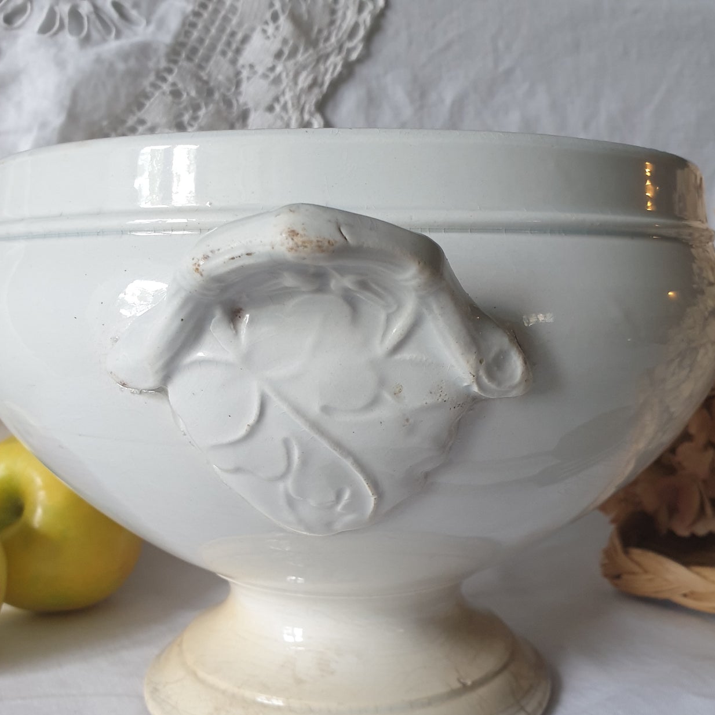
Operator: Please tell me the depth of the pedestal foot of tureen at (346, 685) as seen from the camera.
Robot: approx. 45.6 centimeters
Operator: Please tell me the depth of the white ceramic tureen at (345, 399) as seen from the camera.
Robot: approx. 36.8 centimeters
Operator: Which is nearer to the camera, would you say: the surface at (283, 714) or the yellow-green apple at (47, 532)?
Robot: the surface at (283, 714)
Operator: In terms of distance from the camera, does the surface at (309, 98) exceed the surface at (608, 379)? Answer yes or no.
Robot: yes
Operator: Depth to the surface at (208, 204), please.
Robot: approx. 37.6 centimeters
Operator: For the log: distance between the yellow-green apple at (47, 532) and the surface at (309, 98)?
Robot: approx. 23.0 centimeters
